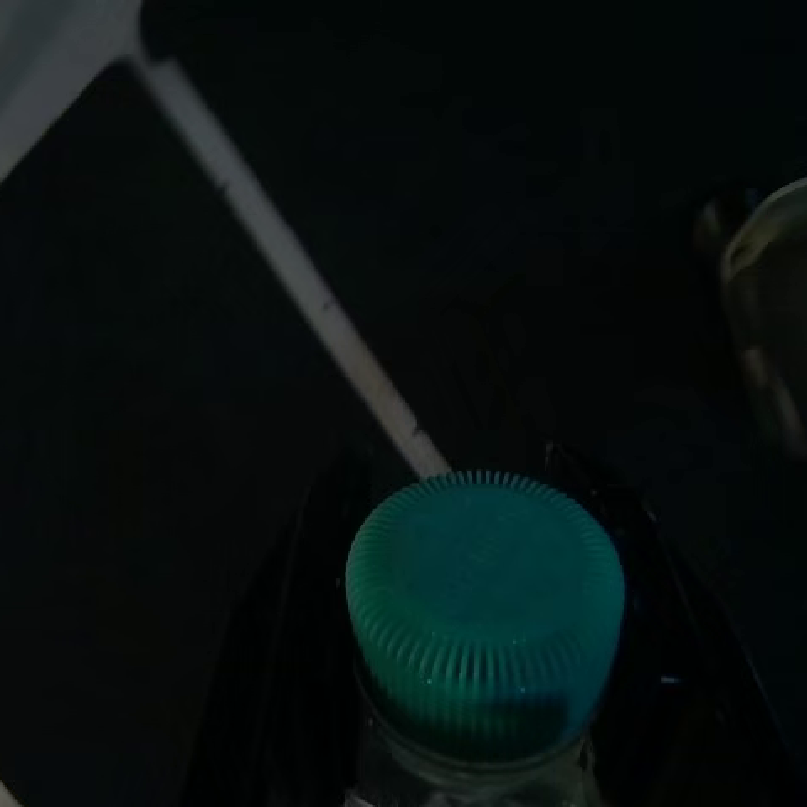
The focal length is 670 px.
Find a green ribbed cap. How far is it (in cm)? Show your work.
Position in the image: (488, 580)
Edges: (485, 473), (485, 760)
Span in the image = 760 - 473 = 287 px
Actual span ≈ 3.0 cm
Distance = focal length × actual span / span in the image = 670 × 3.0 / 287 = 7.0 cm
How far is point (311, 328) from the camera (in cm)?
40.7
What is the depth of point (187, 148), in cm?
39.5
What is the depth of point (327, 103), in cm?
37.2
